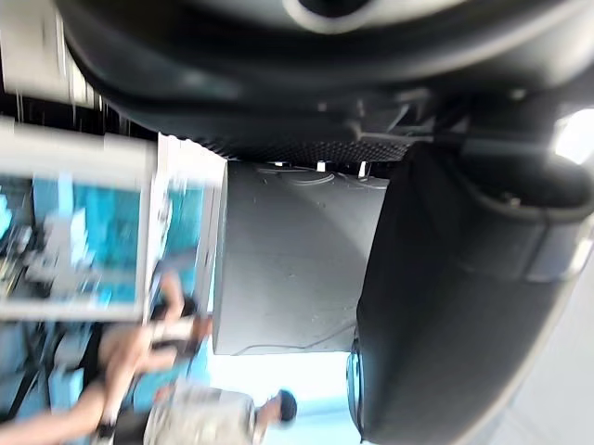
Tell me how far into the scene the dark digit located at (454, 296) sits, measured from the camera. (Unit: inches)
Roughly 1.7 in

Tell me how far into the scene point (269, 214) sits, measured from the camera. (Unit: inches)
Roughly 3.6 in

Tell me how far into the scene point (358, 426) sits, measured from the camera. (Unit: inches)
Roughly 2.7 in

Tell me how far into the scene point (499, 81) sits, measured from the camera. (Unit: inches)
Roughly 1.6 in

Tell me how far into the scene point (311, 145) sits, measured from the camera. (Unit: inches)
Roughly 2.7 in

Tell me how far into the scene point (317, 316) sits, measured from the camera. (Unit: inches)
Roughly 3.4 in

